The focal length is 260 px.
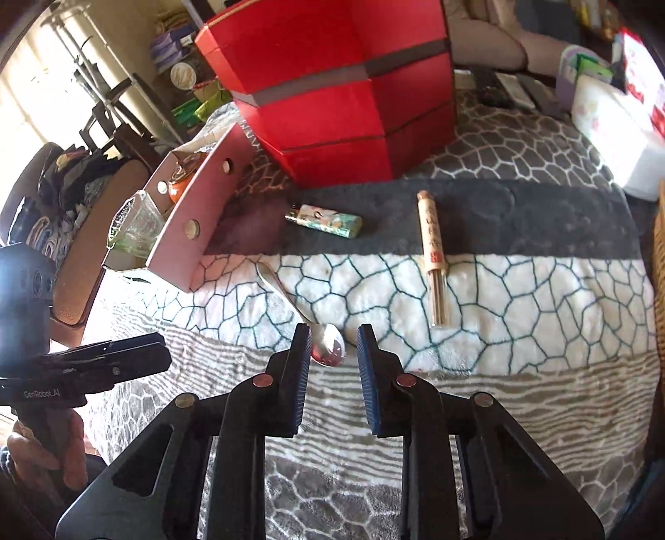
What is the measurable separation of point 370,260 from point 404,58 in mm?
181

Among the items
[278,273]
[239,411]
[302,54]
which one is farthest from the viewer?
[278,273]

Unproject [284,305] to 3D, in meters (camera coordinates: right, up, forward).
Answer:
(-0.041, -0.033, 0.220)

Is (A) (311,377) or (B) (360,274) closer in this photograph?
(A) (311,377)

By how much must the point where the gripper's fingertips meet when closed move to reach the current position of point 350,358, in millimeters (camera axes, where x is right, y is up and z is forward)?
(13, -30, 51)

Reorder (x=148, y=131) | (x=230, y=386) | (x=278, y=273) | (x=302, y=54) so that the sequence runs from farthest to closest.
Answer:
(x=148, y=131)
(x=278, y=273)
(x=230, y=386)
(x=302, y=54)

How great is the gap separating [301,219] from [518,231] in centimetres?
20.8

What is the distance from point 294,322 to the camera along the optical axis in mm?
209

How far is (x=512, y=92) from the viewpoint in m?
0.251

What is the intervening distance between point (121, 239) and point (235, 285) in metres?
0.174

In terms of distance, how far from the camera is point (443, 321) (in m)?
0.169

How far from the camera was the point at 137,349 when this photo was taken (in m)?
0.117

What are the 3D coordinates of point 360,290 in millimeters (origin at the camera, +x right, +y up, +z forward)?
(24, -18, 205)

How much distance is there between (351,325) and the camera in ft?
0.632

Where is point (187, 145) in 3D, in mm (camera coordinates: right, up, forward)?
(-259, 221, 372)

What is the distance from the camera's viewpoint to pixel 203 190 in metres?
0.284

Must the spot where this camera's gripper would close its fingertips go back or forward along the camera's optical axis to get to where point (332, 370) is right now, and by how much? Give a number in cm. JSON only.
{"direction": "forward", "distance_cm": 5.0}

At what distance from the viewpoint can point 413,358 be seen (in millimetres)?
166

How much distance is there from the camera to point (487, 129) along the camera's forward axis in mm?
249

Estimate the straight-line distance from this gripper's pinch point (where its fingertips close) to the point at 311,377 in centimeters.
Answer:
7.2

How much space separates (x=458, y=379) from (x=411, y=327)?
52 millimetres

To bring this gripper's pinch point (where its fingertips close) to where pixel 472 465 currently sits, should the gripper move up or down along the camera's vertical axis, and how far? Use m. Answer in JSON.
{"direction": "down", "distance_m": 0.016}

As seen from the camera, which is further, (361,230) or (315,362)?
(361,230)

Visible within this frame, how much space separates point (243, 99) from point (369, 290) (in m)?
0.232

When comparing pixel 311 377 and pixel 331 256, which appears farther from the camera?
pixel 331 256

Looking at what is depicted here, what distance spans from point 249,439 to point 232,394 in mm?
19

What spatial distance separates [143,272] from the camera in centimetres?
22.7
